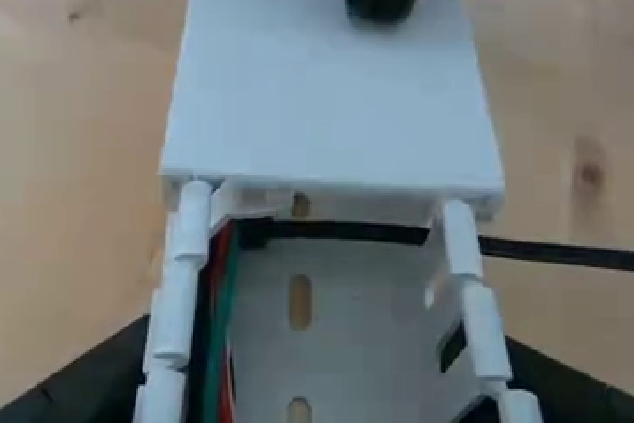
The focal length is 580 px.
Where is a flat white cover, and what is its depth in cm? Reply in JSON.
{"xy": [330, 89], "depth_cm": 9.8}
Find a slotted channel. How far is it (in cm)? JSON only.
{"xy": [347, 365], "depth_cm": 11.1}
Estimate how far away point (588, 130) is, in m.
0.154
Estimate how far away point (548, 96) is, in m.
0.160
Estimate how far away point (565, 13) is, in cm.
18.0
